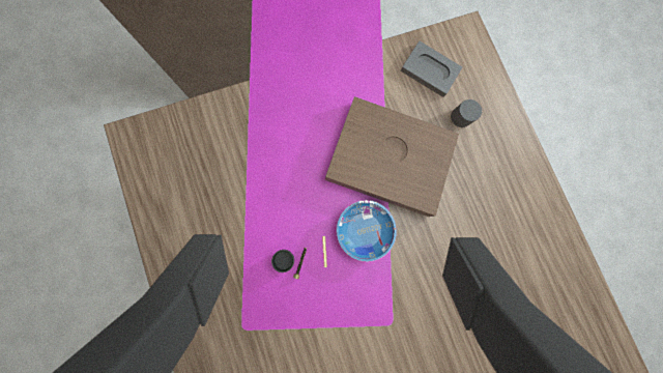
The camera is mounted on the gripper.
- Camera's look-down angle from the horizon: 81°
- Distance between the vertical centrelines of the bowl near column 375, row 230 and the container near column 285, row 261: 4.7 inches
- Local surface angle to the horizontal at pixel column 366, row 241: 1°
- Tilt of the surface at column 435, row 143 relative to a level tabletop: 0°
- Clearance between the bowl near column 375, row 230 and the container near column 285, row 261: 2.5 inches
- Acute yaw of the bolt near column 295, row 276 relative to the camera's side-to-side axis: 73°
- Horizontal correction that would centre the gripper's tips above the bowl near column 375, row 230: 2.7 inches
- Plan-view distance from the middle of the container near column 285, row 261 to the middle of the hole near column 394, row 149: 8.6 inches
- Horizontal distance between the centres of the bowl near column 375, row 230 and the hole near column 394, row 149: 4.8 inches
